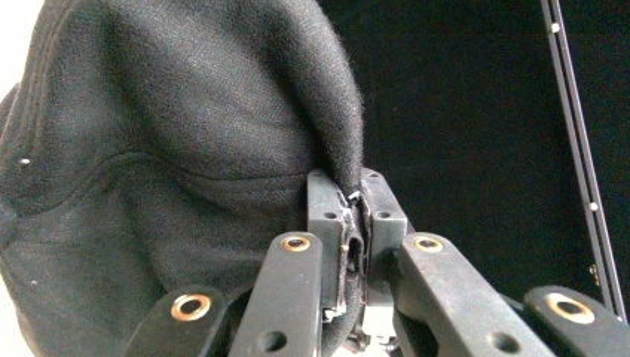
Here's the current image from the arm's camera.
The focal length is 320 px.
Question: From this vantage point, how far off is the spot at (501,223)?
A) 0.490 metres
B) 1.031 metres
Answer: B

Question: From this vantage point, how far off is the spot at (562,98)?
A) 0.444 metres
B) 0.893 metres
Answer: B

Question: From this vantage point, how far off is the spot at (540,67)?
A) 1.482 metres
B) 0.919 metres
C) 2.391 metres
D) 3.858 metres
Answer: B

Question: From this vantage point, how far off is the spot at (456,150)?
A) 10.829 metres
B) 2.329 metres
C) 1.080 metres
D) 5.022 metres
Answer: C

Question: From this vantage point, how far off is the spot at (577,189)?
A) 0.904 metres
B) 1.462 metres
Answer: A

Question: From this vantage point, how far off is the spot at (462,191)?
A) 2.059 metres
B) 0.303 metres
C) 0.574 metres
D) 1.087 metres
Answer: D

